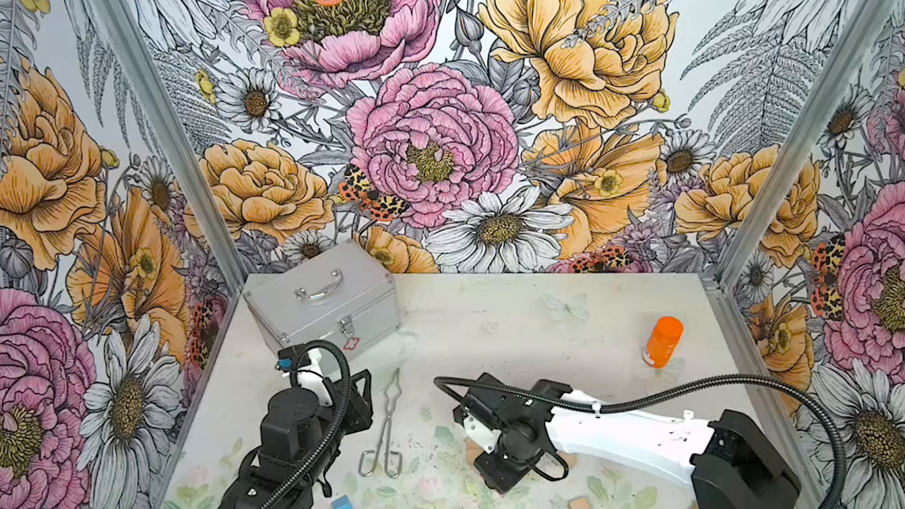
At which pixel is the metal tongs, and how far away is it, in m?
(393, 458), 0.932 m
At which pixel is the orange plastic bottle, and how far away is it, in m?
(668, 331), 1.015 m
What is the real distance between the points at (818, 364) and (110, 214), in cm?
127.2
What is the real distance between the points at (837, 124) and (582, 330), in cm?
59.5
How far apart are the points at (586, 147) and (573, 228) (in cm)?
19.8
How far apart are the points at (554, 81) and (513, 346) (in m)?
0.520
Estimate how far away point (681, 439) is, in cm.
51.0
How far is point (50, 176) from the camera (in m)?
0.692
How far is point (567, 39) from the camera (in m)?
0.869
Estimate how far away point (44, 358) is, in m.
0.687
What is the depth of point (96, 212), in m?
0.779
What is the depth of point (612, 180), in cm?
107.3
